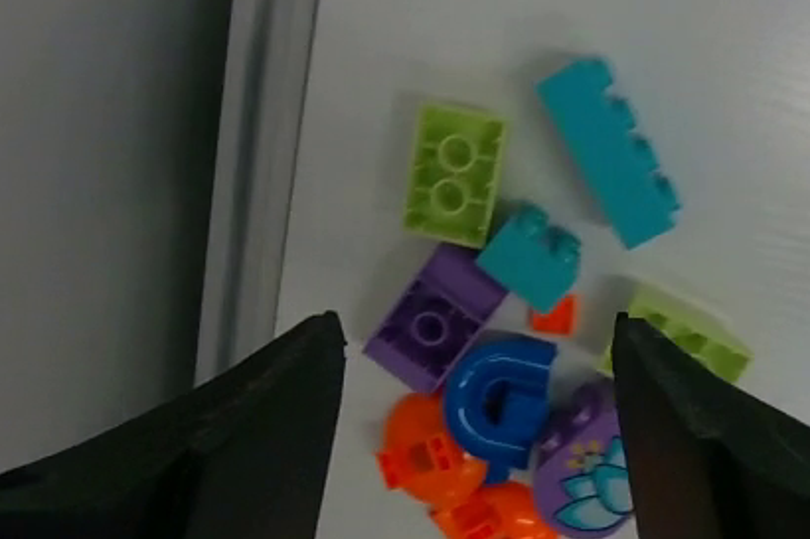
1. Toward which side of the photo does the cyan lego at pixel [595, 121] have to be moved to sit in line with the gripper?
left
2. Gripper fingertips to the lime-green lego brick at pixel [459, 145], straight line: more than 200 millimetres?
no
